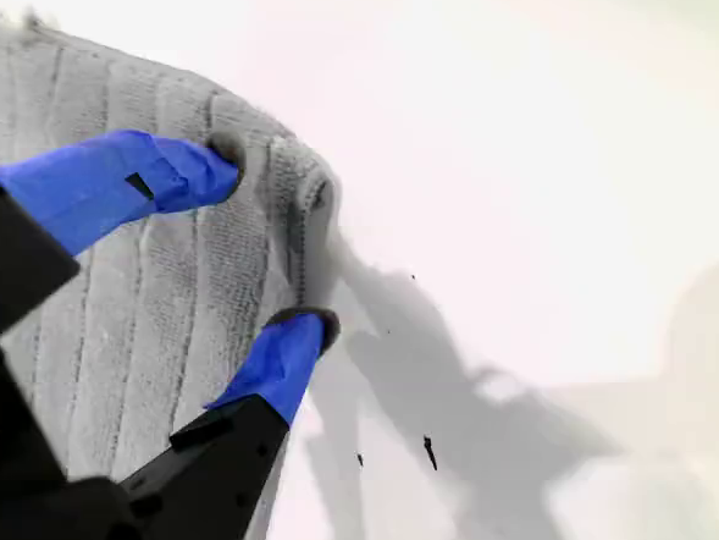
more distant: the point at <88, 379> or the point at <220, 214>:
The point at <88, 379>.
the towel seen at <148, 301> z-depth:
17.3cm.
depth reading for the point at <269, 356>:
11.6cm.
the point at <199, 87> to the towel seen at <148, 301> straight line:
6.7cm.
the point at <158, 115> depth value:
16.0cm.
